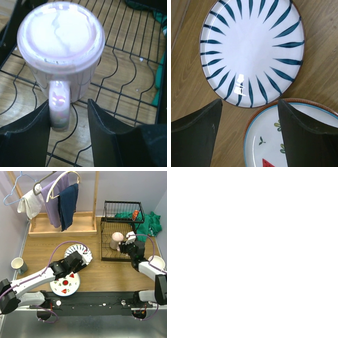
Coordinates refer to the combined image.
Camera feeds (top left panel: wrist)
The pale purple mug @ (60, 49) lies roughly 2 inches from the fingertips.
